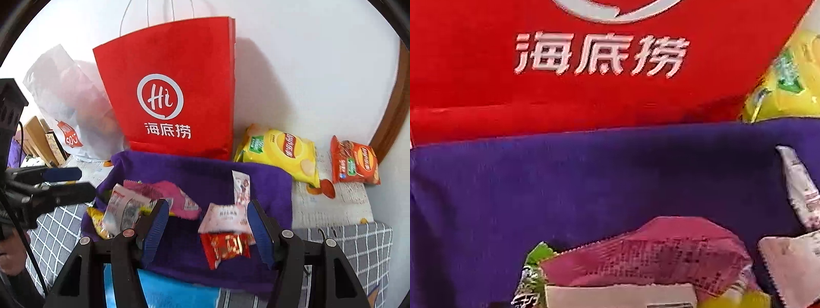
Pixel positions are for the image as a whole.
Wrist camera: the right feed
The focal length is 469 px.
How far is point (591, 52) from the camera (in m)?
0.24
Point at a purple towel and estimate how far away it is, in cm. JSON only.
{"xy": [569, 188], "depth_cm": 28.1}
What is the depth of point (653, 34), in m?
0.24
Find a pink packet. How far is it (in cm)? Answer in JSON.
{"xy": [668, 257], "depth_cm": 21.2}
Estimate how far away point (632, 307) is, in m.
0.19
